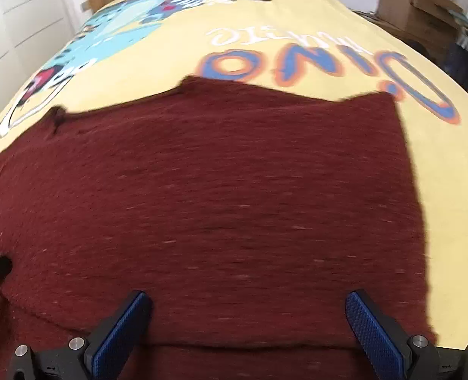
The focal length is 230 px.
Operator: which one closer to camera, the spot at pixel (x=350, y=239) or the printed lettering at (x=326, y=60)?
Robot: The closer one is the spot at pixel (x=350, y=239).
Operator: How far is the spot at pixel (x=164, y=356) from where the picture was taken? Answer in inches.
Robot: I'd say 3.4 in.
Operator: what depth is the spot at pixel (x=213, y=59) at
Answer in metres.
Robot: The spot at pixel (x=213, y=59) sits about 0.264 m away.
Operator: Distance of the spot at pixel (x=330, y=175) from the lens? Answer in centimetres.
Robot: The depth is 12.2 cm.
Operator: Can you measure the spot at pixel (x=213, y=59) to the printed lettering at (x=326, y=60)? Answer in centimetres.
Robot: About 13.9 cm, straight-line.
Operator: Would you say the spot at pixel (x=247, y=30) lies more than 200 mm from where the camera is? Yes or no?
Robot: yes
